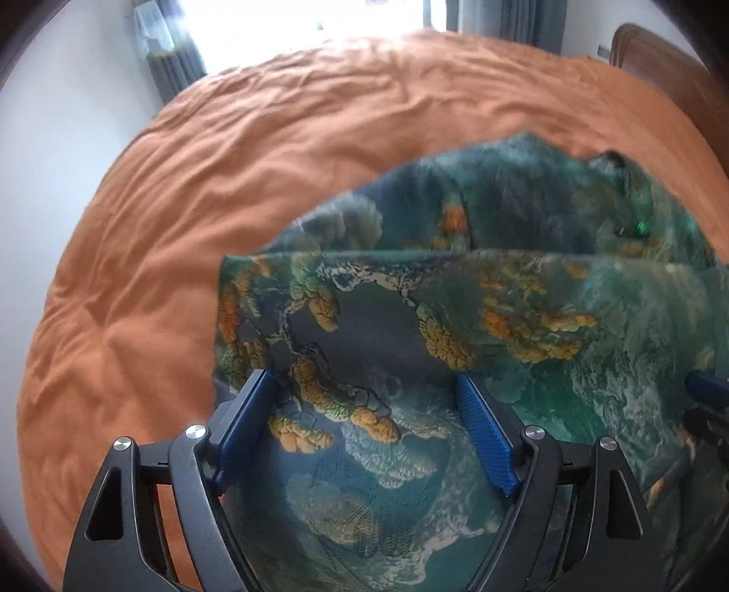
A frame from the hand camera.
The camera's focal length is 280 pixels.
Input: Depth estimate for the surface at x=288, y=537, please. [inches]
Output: about 2.7 in
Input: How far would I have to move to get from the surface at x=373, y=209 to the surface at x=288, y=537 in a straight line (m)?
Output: about 0.166 m
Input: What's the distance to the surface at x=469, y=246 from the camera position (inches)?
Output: about 5.5 in
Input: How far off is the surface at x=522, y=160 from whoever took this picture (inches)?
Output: about 6.9 in
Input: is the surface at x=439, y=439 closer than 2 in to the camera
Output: no
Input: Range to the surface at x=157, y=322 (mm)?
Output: about 157 mm
